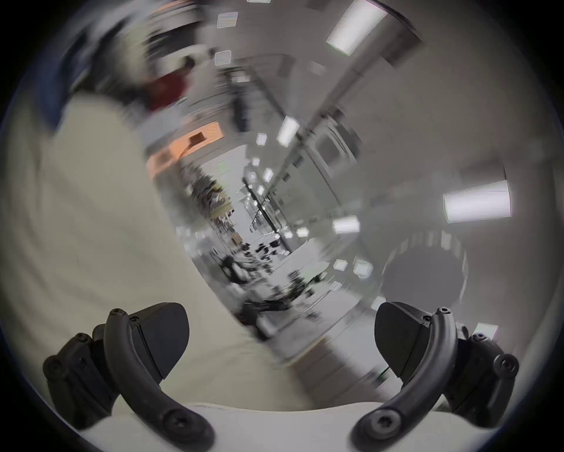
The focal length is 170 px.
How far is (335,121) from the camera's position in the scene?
2866 millimetres

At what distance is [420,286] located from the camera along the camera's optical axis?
965mm

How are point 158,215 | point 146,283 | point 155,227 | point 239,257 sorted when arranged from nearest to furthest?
point 146,283 → point 155,227 → point 158,215 → point 239,257

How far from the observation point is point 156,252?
20.49 inches

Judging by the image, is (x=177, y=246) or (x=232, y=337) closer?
(x=232, y=337)

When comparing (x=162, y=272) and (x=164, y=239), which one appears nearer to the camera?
(x=162, y=272)

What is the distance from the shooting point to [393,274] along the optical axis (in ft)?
4.091

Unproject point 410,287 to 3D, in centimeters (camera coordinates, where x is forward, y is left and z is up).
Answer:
(104.1, -104.9, -50.0)

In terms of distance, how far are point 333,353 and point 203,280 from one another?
915mm

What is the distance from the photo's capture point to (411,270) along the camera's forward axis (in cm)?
110.4

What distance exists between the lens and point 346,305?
100.34 inches

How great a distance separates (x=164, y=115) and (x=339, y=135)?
125.09 inches

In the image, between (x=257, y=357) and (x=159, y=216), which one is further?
(x=159, y=216)

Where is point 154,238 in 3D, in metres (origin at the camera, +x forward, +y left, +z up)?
(0.569, 0.533, -0.050)

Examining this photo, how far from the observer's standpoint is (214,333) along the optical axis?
521mm

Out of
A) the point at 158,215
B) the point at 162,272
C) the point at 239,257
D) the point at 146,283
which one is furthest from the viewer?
the point at 239,257

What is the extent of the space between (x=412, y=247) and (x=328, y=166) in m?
3.051

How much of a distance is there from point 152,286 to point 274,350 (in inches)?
106.93

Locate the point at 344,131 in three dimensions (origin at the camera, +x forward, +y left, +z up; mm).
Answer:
(2915, -1273, 1950)

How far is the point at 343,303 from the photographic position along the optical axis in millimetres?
2651

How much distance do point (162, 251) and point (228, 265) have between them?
3497 millimetres

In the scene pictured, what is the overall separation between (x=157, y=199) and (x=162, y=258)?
0.494 meters

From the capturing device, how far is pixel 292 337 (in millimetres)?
2684
